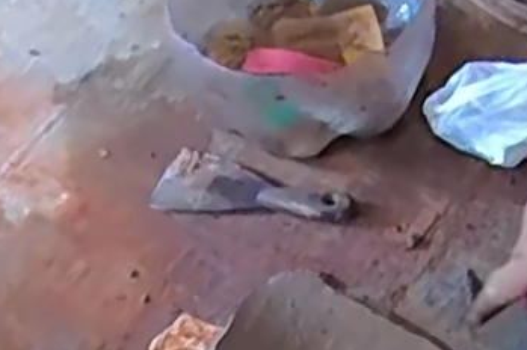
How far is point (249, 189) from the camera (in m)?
0.82
